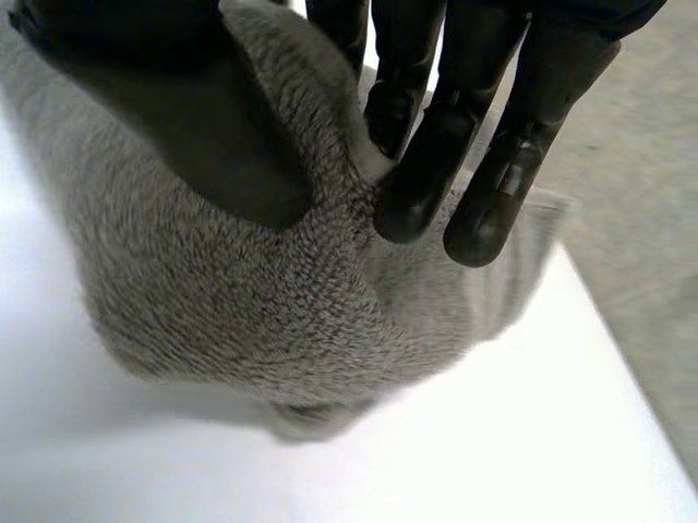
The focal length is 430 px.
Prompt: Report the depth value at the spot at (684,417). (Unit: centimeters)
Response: 50.1 centimeters

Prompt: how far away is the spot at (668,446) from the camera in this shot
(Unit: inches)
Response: 19.7 inches

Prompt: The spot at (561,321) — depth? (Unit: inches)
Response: 19.3 inches

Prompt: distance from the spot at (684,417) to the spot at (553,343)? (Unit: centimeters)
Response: 20.5 centimeters

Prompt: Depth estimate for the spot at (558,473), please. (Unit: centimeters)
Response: 37.6 centimeters

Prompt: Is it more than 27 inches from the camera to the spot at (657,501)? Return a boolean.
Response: false

